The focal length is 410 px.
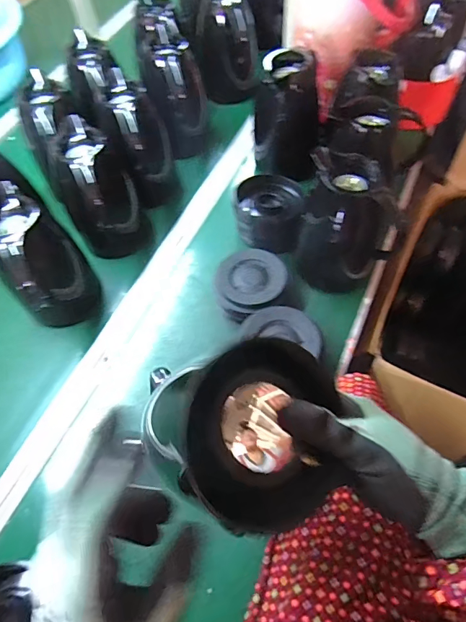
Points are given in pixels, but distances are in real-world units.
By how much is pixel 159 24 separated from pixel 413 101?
527mm

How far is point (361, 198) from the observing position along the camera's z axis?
54.6 centimetres

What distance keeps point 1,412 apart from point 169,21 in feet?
2.545

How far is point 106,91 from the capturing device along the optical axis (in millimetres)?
703

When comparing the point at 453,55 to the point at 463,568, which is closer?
the point at 463,568

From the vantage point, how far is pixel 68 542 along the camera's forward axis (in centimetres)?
22.1

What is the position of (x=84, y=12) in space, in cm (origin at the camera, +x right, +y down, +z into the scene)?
(-39.0, -78.1, 106.9)

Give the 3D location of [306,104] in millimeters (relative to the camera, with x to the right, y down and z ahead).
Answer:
(129, -359, 712)

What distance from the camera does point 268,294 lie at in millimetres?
641

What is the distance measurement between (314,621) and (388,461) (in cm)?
19.8

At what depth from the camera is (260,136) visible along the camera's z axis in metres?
0.768

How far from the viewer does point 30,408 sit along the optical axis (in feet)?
2.156

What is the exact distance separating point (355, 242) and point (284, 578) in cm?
44.1

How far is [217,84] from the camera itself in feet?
3.096

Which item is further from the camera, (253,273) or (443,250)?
(443,250)

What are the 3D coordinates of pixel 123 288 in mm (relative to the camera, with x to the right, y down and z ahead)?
(-202, -42, 753)

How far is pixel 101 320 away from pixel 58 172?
0.247 m

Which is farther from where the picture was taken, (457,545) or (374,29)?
(374,29)

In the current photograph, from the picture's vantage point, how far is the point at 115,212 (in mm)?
677

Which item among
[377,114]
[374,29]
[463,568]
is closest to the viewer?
[463,568]

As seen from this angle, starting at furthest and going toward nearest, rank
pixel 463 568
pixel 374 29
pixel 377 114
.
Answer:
pixel 374 29
pixel 377 114
pixel 463 568

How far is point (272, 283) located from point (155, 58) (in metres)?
0.469

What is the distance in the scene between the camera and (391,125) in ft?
2.031
